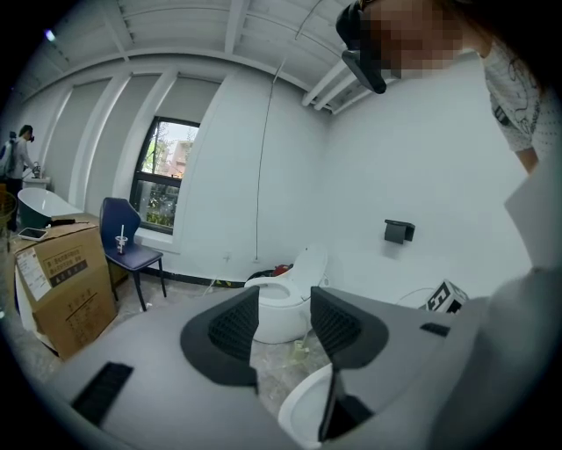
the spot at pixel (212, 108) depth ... 1.11 m
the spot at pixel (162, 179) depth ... 1.27 m
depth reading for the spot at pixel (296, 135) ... 1.50 m
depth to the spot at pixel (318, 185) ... 1.68 m
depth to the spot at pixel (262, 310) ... 0.72 m
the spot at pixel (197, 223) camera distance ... 1.24 m
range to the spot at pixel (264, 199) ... 1.46 m
